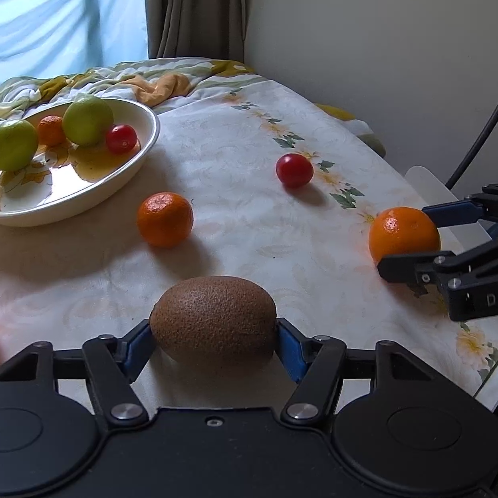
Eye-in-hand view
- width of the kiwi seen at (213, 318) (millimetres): 56
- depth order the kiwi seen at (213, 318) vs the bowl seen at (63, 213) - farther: bowl
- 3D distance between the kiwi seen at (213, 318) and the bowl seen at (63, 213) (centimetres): 13.3
